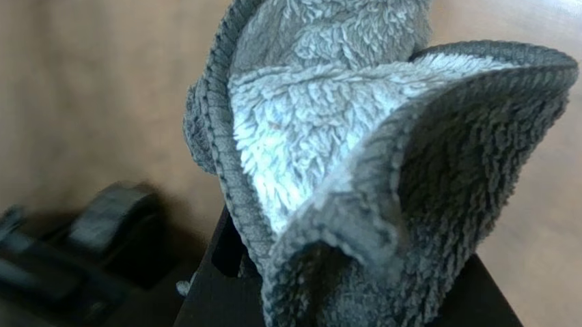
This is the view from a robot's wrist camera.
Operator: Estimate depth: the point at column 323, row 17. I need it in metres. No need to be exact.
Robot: 0.10 m
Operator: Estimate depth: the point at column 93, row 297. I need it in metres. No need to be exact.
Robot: 0.46 m
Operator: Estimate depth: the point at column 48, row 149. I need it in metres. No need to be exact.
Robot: 0.69 m
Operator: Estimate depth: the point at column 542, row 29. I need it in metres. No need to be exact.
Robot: 0.38 m
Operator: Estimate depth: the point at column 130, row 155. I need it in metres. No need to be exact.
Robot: 0.63 m
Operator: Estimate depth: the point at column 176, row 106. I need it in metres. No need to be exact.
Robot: 0.56 m
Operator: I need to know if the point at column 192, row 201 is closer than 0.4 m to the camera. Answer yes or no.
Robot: no
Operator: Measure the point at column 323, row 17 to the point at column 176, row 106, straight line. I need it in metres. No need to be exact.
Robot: 0.49 m
